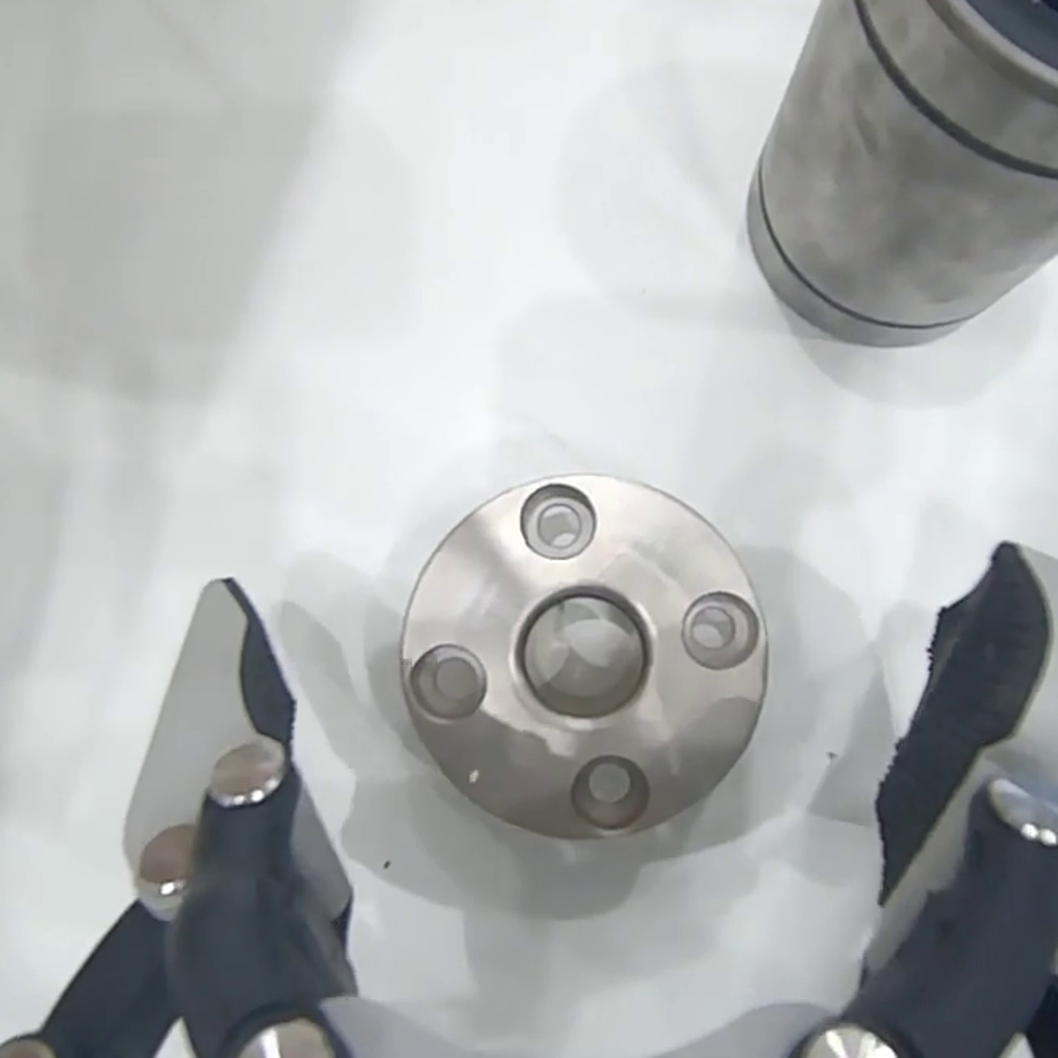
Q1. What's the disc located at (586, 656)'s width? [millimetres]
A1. 56 millimetres

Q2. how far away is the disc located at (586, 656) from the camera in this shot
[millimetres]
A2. 122 millimetres

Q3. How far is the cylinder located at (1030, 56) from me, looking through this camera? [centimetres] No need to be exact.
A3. 7 centimetres

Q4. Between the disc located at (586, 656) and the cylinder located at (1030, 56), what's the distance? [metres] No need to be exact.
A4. 0.09 metres

